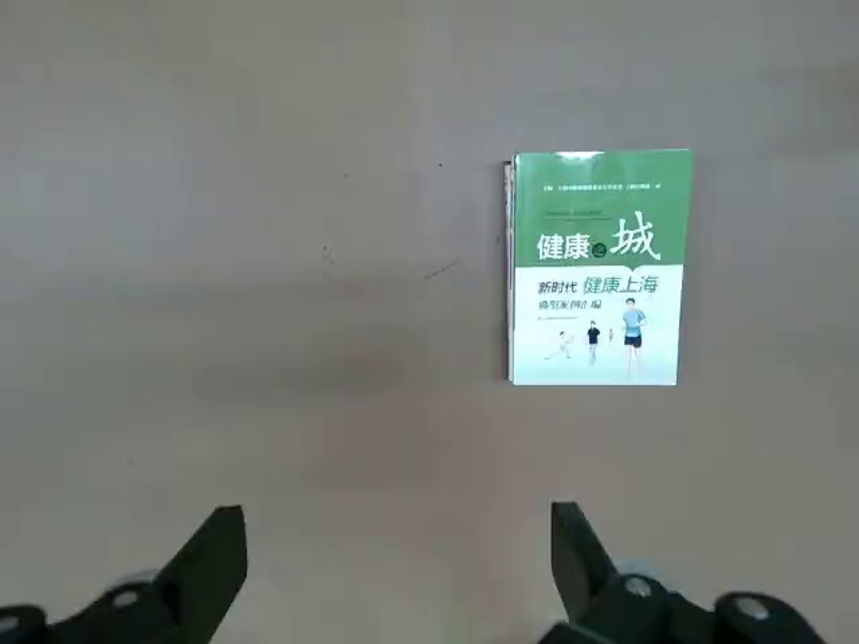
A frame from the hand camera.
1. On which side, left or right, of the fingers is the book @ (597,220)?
right
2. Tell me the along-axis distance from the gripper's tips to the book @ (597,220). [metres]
approximately 0.380 m
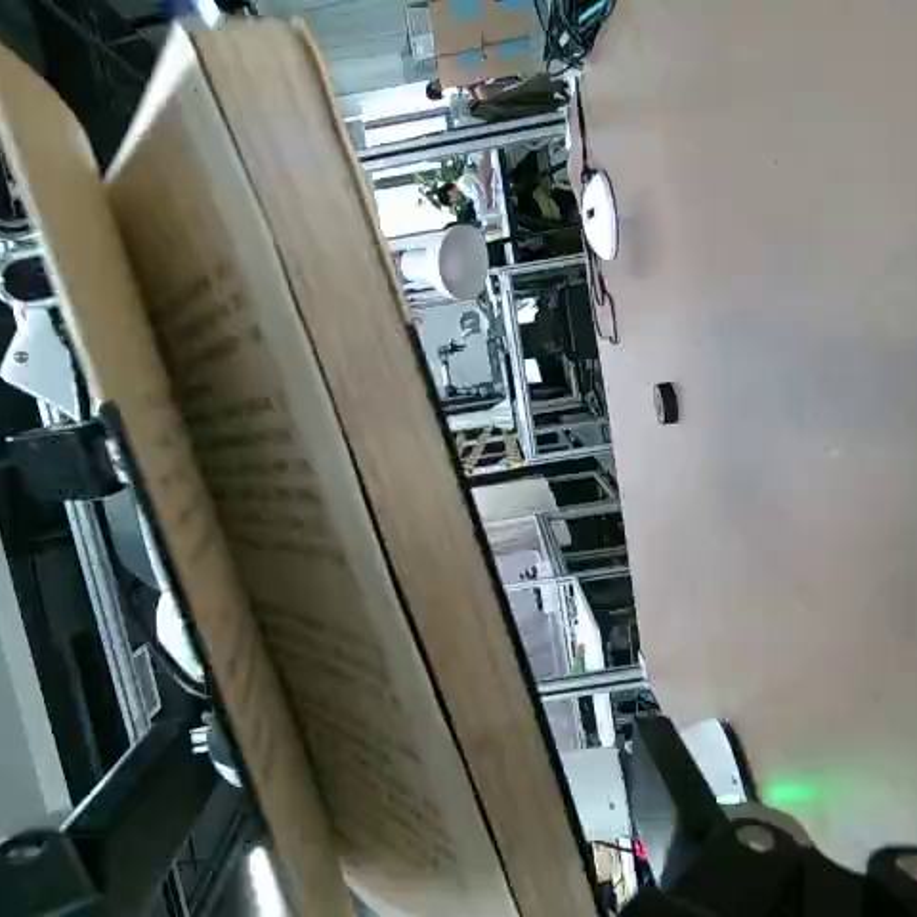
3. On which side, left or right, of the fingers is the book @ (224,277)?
left
